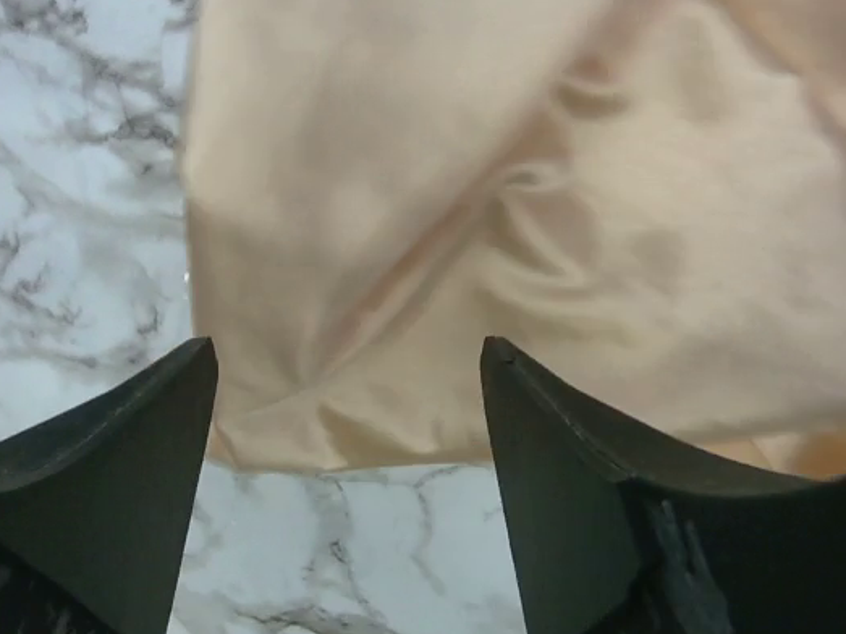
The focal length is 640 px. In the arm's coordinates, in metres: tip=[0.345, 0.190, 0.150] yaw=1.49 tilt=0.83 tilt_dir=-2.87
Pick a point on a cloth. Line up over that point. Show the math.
Cloth: at (558, 117)
Going straight down, the gripper lands at: (467, 285)
Gap right in the image ≈ 0.038 m
Gap up in the image ≈ 0.069 m
Image right, in the arm's axes = (cos(yaw), sin(yaw)) = (cos(1.49), sin(1.49)) = (0.081, 0.997)
Image up, in the arm's axes = (-sin(yaw), cos(yaw)) = (-0.997, 0.081)
Move = gap right × image right + gap up × image up = 0.038 × (0.081, 0.997) + 0.069 × (-0.997, 0.081) = (-0.066, 0.043) m
Target = tip + move = (0.345, 0.190) + (-0.066, 0.043) = (0.279, 0.233) m
Distance to move = √((-0.066)² + 0.043²) = 0.079 m
Lined up before moving (within 0.02 m)? 0.079 ≥ 0.02, so no
